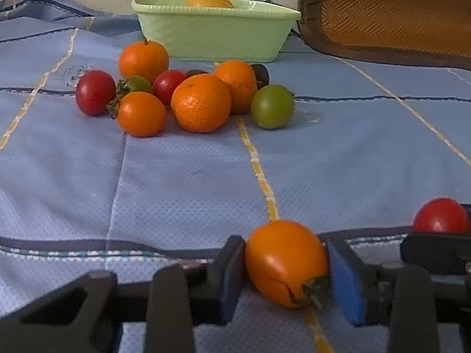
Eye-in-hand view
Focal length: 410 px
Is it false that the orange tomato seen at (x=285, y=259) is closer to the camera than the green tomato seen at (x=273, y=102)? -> No.
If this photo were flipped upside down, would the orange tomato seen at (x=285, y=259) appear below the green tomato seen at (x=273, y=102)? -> No.
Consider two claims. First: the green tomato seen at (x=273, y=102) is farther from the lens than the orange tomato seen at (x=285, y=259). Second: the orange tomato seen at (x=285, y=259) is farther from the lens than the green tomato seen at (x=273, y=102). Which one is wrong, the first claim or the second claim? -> The second claim.
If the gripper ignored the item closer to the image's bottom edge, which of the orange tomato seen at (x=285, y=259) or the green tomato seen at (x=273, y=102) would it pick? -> The green tomato.
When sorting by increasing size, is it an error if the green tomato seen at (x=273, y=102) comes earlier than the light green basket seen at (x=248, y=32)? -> No.
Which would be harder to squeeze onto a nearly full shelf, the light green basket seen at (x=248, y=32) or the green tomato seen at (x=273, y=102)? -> The light green basket.
